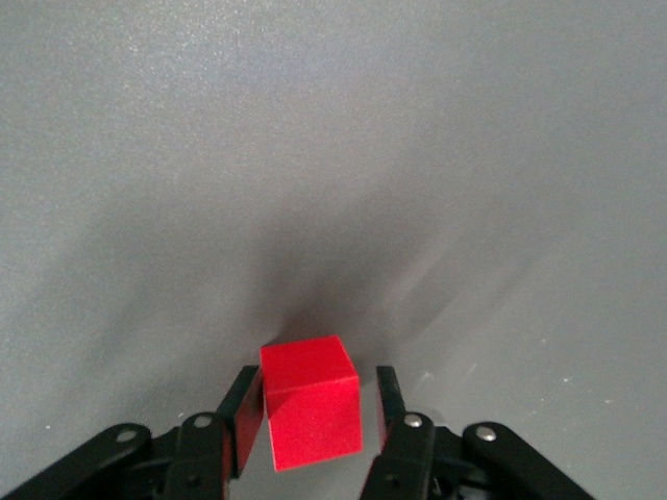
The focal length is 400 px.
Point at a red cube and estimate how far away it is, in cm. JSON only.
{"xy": [311, 379], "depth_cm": 14.2}
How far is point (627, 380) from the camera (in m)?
0.228
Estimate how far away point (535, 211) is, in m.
0.188
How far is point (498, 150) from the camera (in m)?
0.176
